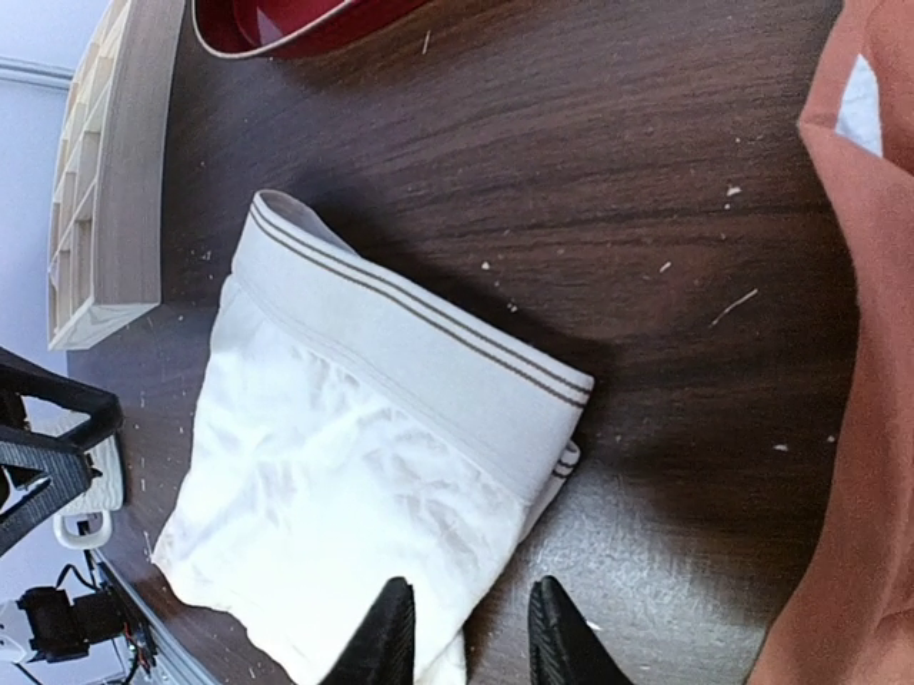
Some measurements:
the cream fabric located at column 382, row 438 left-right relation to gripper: Left.
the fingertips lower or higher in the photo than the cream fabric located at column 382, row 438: Lower.
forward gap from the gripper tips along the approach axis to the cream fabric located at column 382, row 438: 6.0 centimeters.
